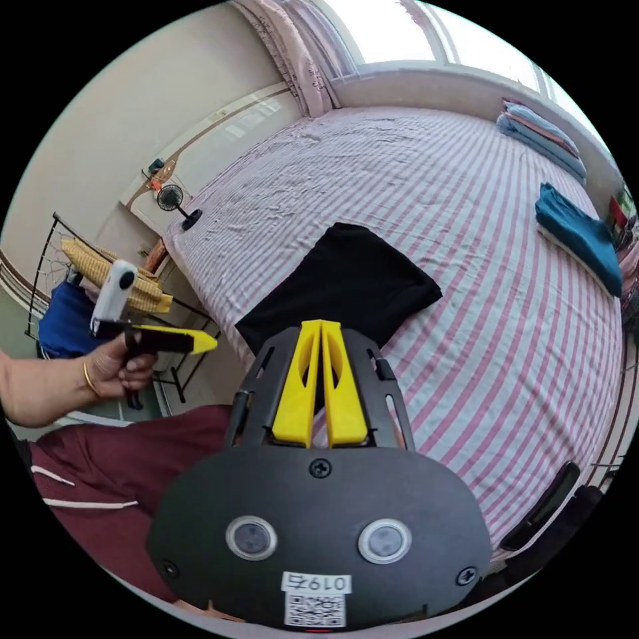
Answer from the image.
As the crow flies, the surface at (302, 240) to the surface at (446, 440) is 70 cm.
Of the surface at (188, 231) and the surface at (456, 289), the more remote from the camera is the surface at (188, 231).
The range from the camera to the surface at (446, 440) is 27 cm.
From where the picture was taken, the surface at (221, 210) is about 110 cm away.
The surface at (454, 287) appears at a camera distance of 37 cm.
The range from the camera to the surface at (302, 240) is 62 cm.
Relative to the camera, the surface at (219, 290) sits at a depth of 70 cm.
